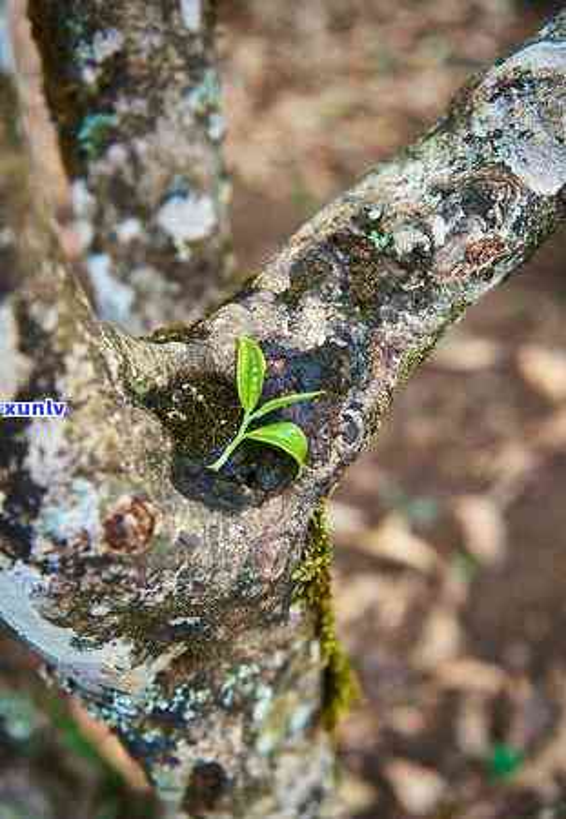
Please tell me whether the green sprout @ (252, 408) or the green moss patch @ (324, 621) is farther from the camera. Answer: The green moss patch
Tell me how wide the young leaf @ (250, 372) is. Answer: 0.4 in
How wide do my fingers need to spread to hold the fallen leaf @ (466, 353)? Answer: 1.2 in
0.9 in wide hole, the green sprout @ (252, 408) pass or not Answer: No
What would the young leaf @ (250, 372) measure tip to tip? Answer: 1.0 in
